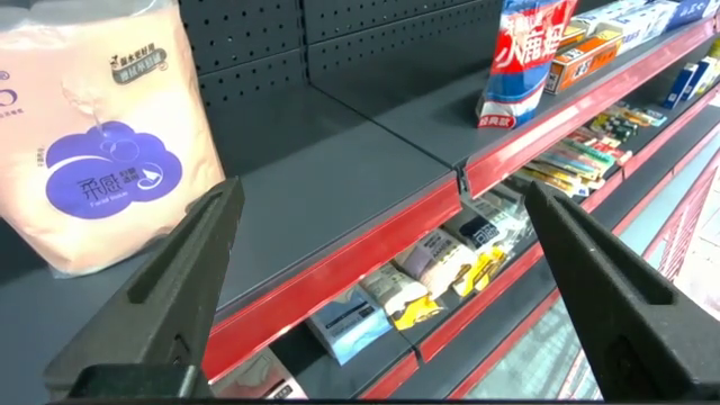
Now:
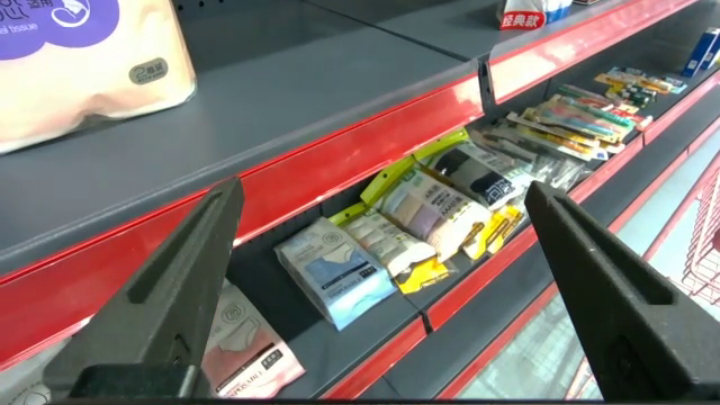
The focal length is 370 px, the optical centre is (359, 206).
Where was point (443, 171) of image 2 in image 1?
hidden
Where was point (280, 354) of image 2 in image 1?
[290, 390]
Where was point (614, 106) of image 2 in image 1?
[598, 139]
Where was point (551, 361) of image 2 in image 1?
[538, 379]
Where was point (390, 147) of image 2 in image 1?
[385, 252]
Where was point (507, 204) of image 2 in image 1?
[493, 246]
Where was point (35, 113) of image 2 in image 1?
[117, 243]
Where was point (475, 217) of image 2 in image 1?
[463, 259]
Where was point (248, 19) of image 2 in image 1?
[264, 108]
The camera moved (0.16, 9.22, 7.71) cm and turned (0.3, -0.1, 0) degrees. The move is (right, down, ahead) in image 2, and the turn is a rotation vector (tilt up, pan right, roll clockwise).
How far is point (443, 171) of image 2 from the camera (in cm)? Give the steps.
Same point in image 1: hidden, so can't triangulate
Depth by eye: about 74.5 cm
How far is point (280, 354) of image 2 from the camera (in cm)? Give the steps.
Same point in image 1: (290, 390)
Lens distortion: small
With the camera's turn undone = (290, 390) rotated by (-0.3, 0.1, 0) degrees = (290, 392)
Parallax in y = 392 - 354 = 38 px
Pixels from centre = 392 - 206 = 186 px
Depth = (focal length * move down - pixels from centre * move ahead) / parallax = (370 * 9.22 - 186 * 7.71) / 38 = (3411.4 - 1434.06) / 38 = 1977.34 / 38 = 52.0 cm
